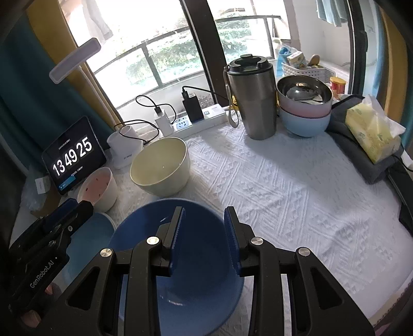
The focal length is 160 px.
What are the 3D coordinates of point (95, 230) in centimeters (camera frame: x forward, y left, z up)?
(26.1, 23.0, -13.0)

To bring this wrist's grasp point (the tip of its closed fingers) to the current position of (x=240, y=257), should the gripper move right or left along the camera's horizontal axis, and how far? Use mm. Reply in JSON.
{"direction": "right", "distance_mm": 18}

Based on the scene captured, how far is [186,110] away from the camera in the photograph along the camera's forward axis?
37.4 centimetres

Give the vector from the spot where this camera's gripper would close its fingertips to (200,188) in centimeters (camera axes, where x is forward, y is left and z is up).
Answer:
(15.9, 0.8, 0.1)

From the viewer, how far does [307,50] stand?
1338 mm

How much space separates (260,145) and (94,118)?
1.533ft

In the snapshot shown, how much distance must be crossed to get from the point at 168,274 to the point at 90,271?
0.039 metres

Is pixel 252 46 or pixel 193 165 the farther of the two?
pixel 252 46

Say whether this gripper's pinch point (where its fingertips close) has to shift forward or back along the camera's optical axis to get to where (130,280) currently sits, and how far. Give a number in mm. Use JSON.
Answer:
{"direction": "back", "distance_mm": 81}

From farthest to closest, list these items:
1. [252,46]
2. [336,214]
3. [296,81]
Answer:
[252,46] → [296,81] → [336,214]

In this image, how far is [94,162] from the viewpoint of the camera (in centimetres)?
41.1

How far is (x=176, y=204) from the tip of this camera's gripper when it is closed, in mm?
63

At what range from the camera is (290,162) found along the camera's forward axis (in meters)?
0.264

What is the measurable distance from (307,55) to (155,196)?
2.426 m

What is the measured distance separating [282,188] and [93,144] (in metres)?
0.508

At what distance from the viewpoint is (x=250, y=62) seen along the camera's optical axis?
225mm

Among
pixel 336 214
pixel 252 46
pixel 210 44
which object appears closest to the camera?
pixel 336 214

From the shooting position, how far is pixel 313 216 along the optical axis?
0.615 feet

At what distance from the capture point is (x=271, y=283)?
0.048 m

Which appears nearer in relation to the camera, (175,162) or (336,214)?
(336,214)

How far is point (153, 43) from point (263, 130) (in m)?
1.805

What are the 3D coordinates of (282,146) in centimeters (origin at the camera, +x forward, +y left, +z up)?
(29.4, -15.8, 4.6)

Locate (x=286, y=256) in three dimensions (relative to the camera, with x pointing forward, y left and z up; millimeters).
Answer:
(68, -44, -47)

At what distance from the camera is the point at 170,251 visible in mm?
71

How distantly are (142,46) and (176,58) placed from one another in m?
0.441

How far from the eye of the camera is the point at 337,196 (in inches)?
7.34
